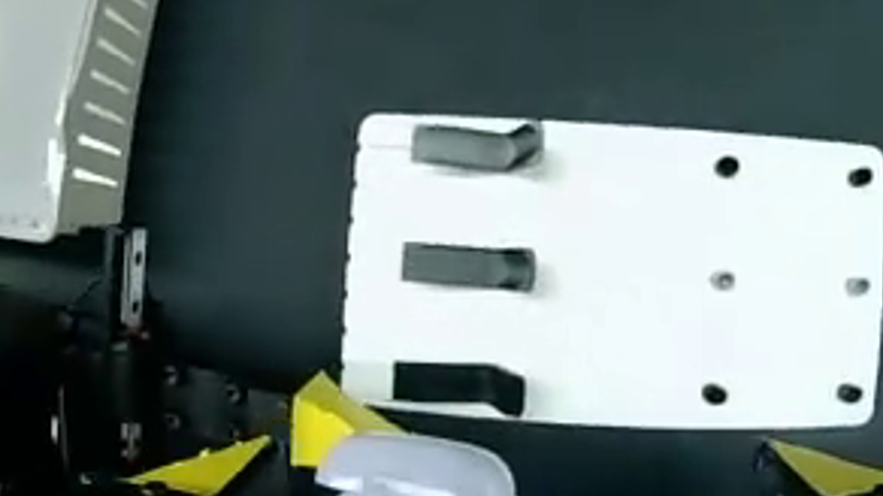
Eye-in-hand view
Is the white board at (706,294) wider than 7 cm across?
Yes.

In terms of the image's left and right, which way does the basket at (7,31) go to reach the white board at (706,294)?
Right.

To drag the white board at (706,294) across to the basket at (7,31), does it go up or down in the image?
Up.

